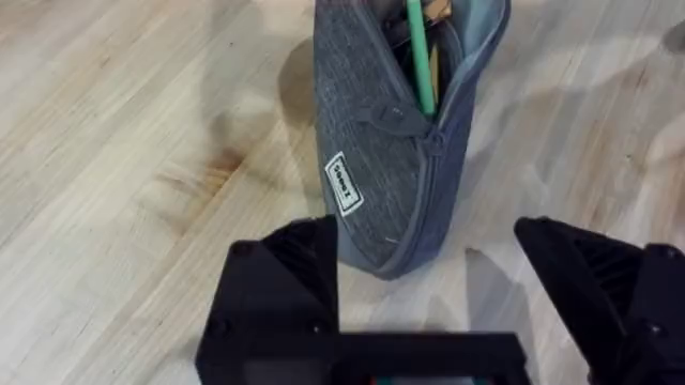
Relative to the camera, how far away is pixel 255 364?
0.11 meters

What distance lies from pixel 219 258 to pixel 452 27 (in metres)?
0.24

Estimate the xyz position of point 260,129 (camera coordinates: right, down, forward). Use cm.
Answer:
(-6.1, -5.2, 30.4)

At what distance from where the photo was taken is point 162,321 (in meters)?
0.25

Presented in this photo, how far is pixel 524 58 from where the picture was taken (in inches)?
13.82

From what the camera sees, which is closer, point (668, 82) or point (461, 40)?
point (461, 40)

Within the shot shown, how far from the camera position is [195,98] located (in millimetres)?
311

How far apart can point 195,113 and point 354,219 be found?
0.16 metres

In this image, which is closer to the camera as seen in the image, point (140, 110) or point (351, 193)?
point (351, 193)

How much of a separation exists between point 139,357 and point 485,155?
0.28 meters

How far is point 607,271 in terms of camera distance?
165mm

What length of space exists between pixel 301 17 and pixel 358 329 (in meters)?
0.27

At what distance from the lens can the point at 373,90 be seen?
0.22 meters

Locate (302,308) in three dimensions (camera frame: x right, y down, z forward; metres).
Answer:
(-0.013, 0.038, 0.132)

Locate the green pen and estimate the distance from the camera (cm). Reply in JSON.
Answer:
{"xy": [419, 59], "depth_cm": 27.3}

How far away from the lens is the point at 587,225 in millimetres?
295

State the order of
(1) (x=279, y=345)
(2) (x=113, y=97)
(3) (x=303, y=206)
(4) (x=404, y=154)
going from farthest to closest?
(2) (x=113, y=97), (3) (x=303, y=206), (4) (x=404, y=154), (1) (x=279, y=345)

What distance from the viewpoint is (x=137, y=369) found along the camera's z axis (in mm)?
238
